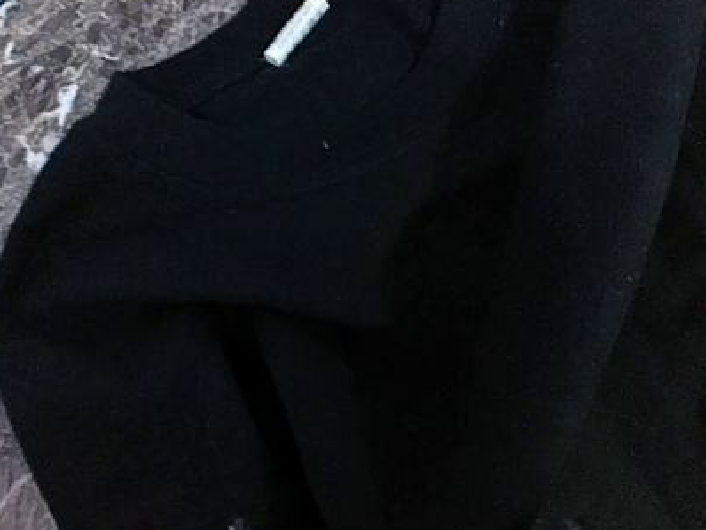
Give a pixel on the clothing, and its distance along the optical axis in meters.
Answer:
[373,156], 0.190 meters

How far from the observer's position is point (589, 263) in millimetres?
133

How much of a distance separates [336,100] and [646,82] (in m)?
0.101

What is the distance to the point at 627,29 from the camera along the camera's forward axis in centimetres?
16.1

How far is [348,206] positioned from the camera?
0.599ft

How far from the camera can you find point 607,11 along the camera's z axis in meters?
0.167

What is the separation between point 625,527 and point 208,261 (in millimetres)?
138

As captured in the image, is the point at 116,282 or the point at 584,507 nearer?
the point at 584,507

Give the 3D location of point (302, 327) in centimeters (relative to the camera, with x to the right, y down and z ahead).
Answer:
(-1.4, 1.7, 16.6)

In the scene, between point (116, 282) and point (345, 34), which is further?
point (345, 34)

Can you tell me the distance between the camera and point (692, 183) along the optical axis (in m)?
0.183

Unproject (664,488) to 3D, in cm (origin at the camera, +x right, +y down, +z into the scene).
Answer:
(8.7, 6.5, 15.0)

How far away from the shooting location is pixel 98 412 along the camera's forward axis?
163 mm

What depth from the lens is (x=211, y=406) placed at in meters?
0.158

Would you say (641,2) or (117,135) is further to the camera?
(117,135)

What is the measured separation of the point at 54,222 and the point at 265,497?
11.0 centimetres

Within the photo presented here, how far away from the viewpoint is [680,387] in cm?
16.0

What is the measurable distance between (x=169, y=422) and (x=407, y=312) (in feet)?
0.236
